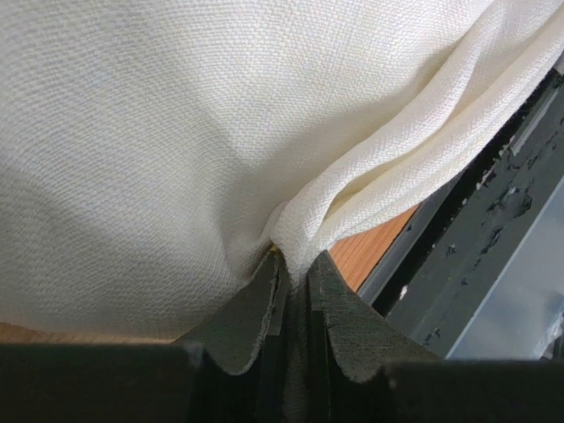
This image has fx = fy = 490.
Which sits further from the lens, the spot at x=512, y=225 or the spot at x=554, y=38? The spot at x=512, y=225
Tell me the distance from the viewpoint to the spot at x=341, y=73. 0.126 metres
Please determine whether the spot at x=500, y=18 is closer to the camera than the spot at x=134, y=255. No
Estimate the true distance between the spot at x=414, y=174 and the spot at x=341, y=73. 0.034 metres
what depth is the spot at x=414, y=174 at 0.135 metres
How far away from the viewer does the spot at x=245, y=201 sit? 0.125 metres
